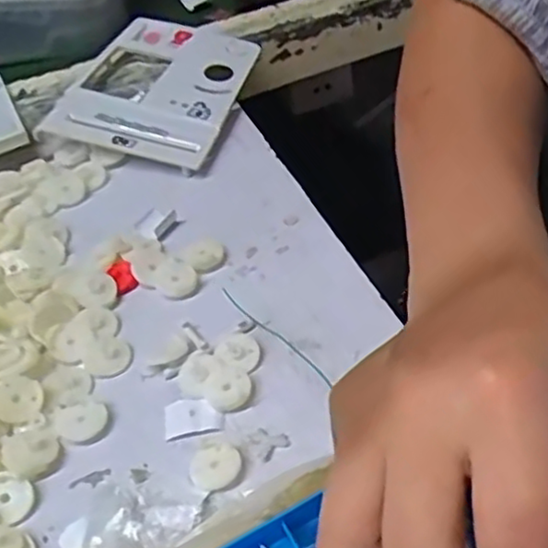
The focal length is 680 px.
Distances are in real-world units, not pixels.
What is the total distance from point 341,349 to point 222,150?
0.201 meters

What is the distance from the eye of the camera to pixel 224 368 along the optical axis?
34.8cm

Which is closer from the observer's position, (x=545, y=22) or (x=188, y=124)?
(x=545, y=22)

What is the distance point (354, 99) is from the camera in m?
0.984

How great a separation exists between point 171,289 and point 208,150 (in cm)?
12.8

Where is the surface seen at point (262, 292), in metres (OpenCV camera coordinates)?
(-0.006, 0.012, 0.395)

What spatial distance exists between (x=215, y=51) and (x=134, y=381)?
0.958ft

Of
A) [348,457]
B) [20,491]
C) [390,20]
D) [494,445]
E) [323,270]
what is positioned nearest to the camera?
[494,445]

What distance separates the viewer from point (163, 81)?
0.532 metres

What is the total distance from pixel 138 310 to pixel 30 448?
0.316 feet

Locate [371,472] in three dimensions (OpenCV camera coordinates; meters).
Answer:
(0.027, 0.056, 0.184)

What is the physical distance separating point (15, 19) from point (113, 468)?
438 millimetres

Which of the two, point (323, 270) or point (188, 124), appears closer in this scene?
point (323, 270)

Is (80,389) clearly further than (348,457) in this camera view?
Yes

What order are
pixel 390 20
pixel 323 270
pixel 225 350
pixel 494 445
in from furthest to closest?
pixel 390 20 → pixel 323 270 → pixel 225 350 → pixel 494 445

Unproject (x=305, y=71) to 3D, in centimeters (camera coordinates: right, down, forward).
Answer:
(3.0, -17.0, 61.1)

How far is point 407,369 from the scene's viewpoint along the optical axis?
194mm

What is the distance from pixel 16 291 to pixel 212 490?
0.174m

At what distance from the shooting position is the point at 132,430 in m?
0.339

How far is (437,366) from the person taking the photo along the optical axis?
0.187 meters

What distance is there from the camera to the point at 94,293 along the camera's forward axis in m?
0.403

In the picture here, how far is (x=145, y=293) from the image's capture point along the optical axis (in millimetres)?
408

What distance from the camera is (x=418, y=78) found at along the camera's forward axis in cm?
34.9
